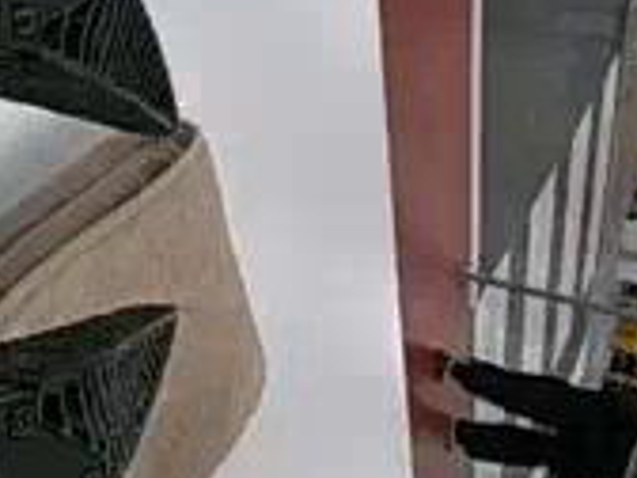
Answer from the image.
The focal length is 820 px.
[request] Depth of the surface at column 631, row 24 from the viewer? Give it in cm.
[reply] roughly 645.4 centimetres
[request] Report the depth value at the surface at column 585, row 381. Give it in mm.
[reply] roughly 8334 millimetres
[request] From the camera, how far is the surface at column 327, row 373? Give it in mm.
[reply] roughly 677 millimetres
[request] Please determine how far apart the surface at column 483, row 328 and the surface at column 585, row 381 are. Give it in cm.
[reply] roughly 448.8 centimetres
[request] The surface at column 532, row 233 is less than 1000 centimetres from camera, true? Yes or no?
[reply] yes
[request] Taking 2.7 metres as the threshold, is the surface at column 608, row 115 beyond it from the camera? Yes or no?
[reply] yes
